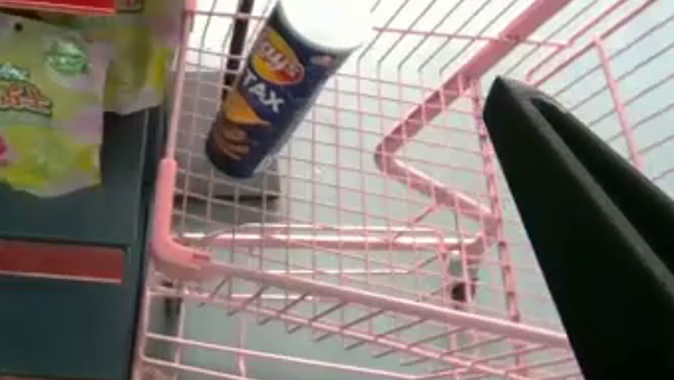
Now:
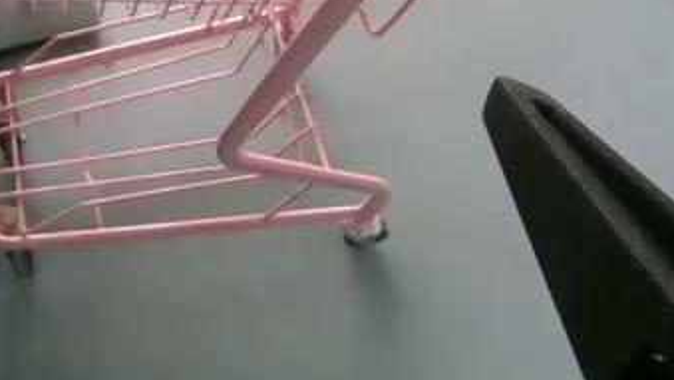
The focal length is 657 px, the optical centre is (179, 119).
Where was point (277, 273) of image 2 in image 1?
out of view
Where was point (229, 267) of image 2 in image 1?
out of view
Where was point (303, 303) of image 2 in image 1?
out of view
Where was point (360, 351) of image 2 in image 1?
out of view
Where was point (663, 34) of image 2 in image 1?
out of view
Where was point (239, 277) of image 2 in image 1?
out of view
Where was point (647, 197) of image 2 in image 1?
on the gripper
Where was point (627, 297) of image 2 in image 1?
on the gripper
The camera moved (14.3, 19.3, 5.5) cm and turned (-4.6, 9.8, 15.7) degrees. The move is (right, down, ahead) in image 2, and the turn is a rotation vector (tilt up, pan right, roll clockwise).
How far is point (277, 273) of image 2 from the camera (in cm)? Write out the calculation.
In image 1: out of view, so can't triangulate
Estimated depth ~ 107.4 cm
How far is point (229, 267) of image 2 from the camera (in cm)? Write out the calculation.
In image 1: out of view, so can't triangulate
Estimated depth ~ 106.8 cm
